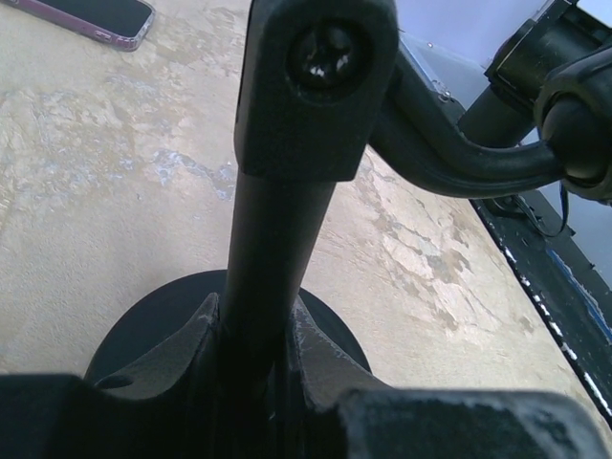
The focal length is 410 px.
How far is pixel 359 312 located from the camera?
0.24m

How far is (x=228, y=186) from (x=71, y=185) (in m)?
0.09

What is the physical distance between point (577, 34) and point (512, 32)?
1.357 ft

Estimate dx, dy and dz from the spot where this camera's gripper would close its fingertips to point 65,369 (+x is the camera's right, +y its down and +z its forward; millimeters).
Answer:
(-75, 27, 3)

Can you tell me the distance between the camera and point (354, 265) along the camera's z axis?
0.871 feet

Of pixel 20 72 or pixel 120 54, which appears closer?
pixel 20 72

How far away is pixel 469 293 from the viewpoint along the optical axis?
303 millimetres

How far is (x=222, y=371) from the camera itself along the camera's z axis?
0.357ft

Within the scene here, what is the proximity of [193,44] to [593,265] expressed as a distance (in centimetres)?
42.3

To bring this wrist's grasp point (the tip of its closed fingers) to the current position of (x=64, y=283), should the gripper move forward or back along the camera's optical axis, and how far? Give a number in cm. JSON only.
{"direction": "forward", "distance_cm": 2.4}

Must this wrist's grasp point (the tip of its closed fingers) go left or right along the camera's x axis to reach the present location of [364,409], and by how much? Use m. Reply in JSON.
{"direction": "right", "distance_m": 0.022}

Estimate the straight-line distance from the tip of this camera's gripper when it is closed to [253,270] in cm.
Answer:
6.5

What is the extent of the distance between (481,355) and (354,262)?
10.0cm

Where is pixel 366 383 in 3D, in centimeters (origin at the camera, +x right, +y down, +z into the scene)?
(1.1, 2.8, 7.6)

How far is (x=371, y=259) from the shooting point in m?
0.28

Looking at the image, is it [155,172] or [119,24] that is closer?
[155,172]

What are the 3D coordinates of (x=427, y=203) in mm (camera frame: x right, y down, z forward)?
(104, -22, 360)

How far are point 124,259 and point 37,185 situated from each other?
5.8 cm

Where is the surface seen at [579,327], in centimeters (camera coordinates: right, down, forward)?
(21.6, 7.8, 33.6)

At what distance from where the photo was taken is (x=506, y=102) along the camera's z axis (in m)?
0.40

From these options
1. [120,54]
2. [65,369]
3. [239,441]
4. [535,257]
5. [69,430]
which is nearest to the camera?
[69,430]

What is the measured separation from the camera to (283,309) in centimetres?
9.6

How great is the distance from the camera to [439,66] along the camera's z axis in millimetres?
625

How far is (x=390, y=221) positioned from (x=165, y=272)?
0.18m

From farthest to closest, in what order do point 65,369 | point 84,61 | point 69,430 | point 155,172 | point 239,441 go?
point 84,61 → point 155,172 → point 65,369 → point 239,441 → point 69,430

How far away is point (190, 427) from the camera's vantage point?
0.276 feet

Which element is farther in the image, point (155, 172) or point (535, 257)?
point (535, 257)
